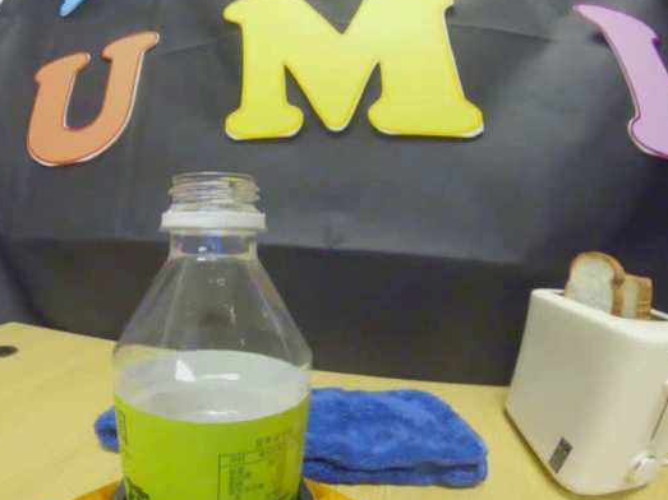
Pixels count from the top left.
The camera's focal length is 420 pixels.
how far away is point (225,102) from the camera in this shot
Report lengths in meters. 0.588
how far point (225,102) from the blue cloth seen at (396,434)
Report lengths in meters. 0.559
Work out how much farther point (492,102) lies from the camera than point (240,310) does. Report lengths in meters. 0.390
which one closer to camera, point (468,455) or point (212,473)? point (212,473)
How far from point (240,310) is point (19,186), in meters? 0.882
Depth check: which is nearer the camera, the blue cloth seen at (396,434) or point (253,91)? blue cloth seen at (396,434)
